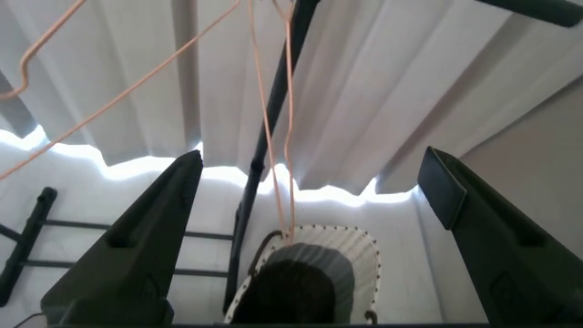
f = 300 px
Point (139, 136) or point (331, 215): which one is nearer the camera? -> That's point (139, 136).
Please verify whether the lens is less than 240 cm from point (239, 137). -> yes
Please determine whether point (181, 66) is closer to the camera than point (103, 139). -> yes
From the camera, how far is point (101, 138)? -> Somewhere near 105 cm.
